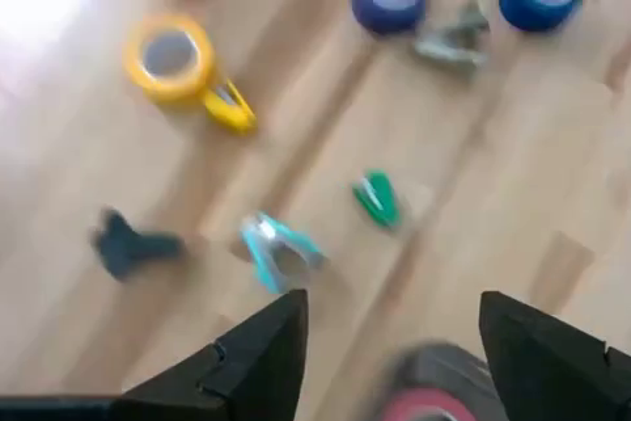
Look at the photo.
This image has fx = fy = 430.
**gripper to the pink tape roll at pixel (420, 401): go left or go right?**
right

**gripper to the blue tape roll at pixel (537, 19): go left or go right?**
right

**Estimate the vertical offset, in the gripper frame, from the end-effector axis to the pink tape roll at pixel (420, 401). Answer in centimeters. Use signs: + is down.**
13.7

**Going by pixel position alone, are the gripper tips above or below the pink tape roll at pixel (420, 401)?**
above

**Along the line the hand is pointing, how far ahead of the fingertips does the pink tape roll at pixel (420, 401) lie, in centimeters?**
12.6

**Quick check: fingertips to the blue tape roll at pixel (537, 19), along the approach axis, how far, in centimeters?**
27.5

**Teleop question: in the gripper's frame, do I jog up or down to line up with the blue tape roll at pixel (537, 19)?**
up

